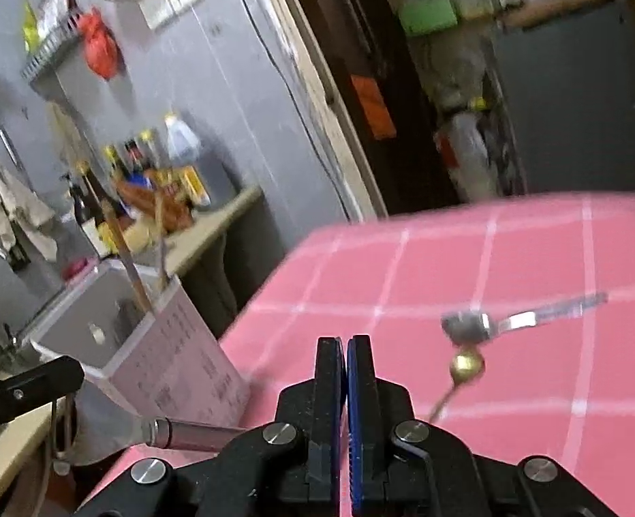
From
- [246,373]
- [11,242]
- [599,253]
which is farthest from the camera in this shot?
[11,242]

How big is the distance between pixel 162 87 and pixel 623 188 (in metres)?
1.285

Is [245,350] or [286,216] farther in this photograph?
[286,216]

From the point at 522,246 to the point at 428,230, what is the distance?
11.9cm

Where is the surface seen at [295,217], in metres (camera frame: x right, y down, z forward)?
(-0.053, -0.098, 1.002)

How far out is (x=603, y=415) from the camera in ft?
0.645

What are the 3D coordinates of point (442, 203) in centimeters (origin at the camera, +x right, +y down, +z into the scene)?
(52.2, -22.8, 169.6)

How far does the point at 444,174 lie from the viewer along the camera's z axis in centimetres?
164.4

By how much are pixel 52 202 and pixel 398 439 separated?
120.7cm

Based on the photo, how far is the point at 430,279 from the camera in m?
0.402

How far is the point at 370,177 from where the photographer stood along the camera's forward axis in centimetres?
92.8

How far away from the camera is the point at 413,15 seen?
158.7 centimetres

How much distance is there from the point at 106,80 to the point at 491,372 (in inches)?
44.70

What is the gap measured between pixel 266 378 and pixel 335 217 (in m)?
0.613

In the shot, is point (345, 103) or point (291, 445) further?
point (345, 103)

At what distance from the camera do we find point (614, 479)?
0.532 feet

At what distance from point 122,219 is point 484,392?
37.55 inches

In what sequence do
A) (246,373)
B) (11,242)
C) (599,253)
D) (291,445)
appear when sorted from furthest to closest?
(11,242)
(246,373)
(599,253)
(291,445)

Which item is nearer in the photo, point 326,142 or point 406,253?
point 406,253

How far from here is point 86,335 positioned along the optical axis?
31.4cm

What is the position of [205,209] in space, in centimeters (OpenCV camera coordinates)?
(-26.4, -11.5, 96.1)

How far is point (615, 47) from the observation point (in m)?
0.778

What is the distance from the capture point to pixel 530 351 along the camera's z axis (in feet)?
0.913
